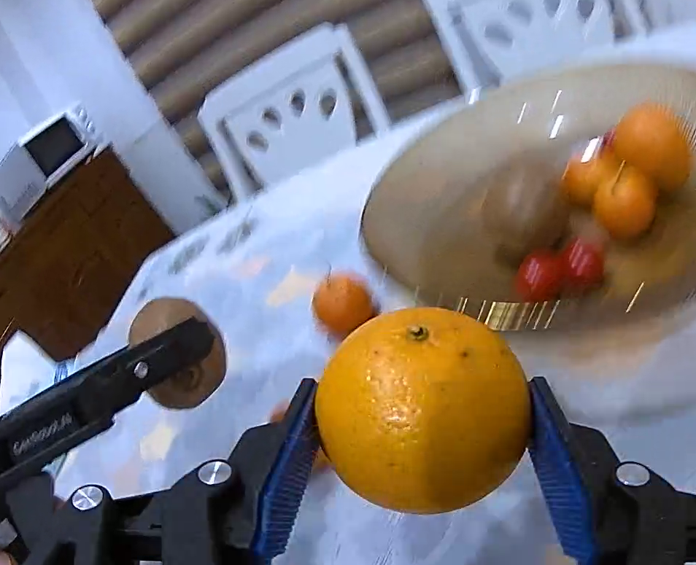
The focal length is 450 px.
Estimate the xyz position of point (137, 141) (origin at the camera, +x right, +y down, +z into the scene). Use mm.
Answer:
(-1032, -658, 1929)

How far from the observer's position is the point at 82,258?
1.496 metres

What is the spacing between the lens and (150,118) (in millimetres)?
1859

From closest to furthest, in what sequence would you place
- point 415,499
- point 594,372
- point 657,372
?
1. point 415,499
2. point 657,372
3. point 594,372

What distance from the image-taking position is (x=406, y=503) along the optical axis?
97 mm

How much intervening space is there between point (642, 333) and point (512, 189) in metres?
0.120

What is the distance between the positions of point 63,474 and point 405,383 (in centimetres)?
50.4

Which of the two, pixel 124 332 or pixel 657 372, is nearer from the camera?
pixel 657 372

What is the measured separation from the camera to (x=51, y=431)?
131mm

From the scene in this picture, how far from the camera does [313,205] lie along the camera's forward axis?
0.556 metres

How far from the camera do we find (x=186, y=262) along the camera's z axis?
0.671m

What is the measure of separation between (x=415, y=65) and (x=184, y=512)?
185.7cm

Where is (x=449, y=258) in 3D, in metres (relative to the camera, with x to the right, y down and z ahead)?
(0.069, -0.017, 0.304)

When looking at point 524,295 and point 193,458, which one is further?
point 193,458

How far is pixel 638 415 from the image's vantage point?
0.169 meters

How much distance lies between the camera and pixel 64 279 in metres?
1.403

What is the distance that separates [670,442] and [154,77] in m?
2.125

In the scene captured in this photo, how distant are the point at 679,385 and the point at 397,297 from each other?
0.663 feet

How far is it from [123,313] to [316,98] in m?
0.525

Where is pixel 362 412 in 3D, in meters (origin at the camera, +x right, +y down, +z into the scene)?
(0.003, 0.028, 0.096)

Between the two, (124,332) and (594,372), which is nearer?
(594,372)

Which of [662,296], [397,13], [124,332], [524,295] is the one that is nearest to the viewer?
[662,296]

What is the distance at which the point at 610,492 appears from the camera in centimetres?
6.5
